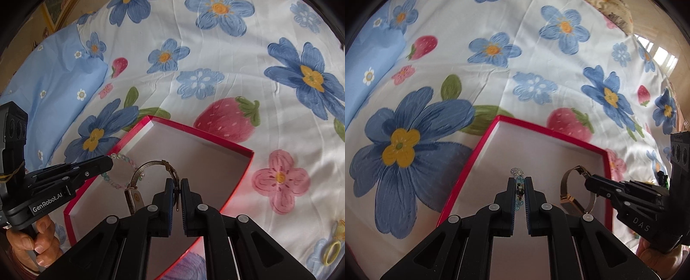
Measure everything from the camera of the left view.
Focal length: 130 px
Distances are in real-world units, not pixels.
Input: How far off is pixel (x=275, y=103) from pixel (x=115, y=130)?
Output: 342 millimetres
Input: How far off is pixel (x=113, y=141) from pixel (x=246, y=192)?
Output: 264 millimetres
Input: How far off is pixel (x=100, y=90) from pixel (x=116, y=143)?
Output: 363 millimetres
